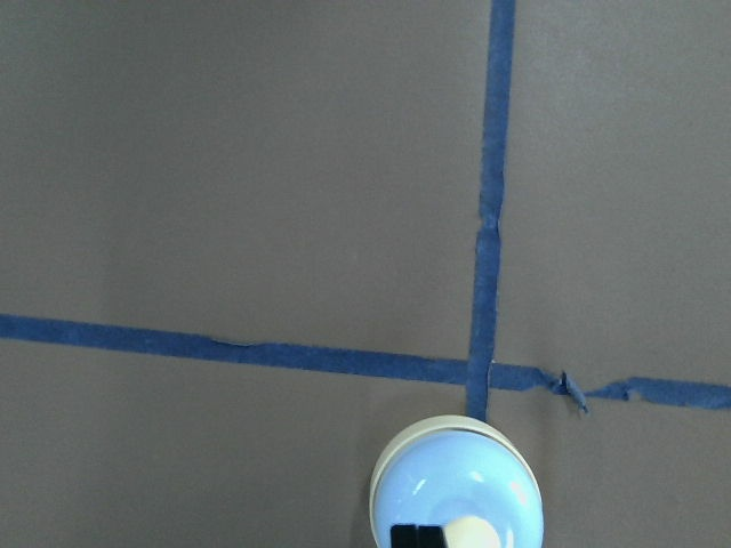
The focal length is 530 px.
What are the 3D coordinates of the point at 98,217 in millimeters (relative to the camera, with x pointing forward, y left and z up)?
(222, 113, 23)

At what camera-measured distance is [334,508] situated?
0.697ft

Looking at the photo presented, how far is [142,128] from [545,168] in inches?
6.68

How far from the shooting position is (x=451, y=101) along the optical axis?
22.0 centimetres

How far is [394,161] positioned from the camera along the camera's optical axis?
0.719 feet

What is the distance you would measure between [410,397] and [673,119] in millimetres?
157

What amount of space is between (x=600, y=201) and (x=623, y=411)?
8.5 centimetres

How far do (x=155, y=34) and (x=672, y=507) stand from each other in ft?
0.944

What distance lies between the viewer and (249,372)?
216mm

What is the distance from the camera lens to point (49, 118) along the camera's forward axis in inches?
8.87

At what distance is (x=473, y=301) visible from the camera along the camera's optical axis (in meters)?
0.215

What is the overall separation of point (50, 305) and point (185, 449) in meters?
0.083

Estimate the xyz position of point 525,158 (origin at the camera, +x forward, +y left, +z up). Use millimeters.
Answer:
(218, -65, 47)

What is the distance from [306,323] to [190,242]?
59 millimetres

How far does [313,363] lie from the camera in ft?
0.708

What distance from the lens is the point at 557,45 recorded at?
0.721ft

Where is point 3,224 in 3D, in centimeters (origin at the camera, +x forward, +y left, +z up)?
(22.3, 15.4, 2.0)

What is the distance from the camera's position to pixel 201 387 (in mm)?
217
